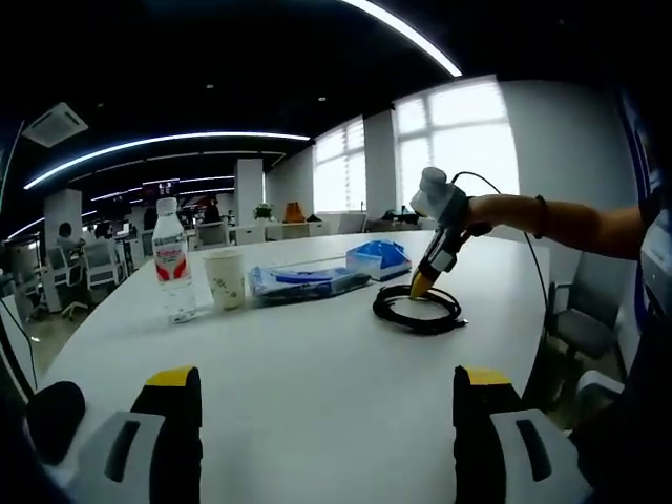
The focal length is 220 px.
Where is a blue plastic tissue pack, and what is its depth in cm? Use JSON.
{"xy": [383, 259], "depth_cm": 46.2}
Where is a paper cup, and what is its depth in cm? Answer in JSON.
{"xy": [225, 272], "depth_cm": 30.3}
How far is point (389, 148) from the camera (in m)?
2.977
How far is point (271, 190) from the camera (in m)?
6.149
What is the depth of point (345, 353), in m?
0.212
